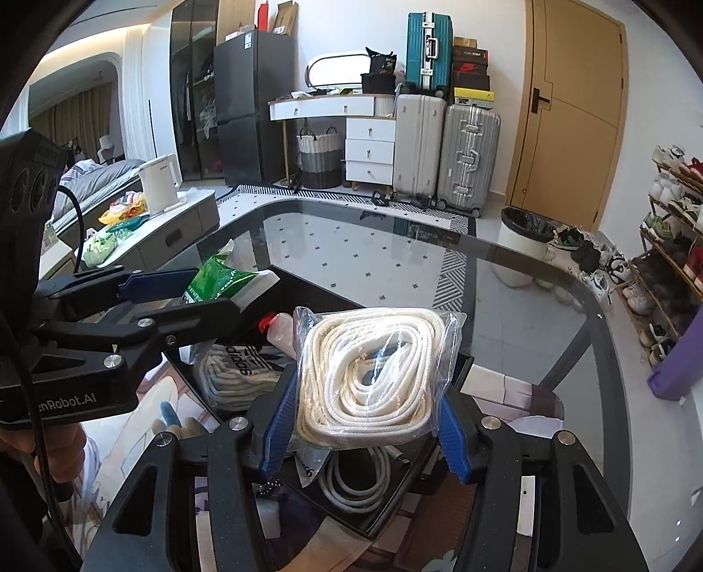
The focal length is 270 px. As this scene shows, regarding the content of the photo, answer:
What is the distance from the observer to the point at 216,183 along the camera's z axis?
215.8 cm

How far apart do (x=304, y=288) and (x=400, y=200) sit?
1.734m

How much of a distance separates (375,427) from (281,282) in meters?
0.157

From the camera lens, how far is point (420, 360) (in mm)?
105

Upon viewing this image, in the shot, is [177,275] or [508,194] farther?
[508,194]

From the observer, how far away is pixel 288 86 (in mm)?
1676

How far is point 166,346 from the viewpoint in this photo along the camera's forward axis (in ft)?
0.285

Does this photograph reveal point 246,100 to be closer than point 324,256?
No

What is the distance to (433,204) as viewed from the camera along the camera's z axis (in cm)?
170.9

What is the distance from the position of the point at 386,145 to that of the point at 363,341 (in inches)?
71.13

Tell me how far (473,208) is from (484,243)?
1.394 meters

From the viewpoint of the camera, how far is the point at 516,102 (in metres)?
1.352

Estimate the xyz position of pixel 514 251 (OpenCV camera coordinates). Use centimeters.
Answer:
(26.9, -9.5, 42.7)

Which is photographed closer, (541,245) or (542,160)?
(541,245)

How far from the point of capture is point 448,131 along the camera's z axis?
1.351 metres

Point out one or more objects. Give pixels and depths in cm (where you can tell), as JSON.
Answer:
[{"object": "pouch", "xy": [219, 281], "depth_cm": 12.9}, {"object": "white cable coil", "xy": [355, 480]}, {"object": "red cap", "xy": [268, 323], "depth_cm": 18.4}]

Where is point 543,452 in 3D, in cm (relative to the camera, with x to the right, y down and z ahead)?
(5.5, 4.6, 6.0)

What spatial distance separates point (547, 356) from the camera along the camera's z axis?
261 mm
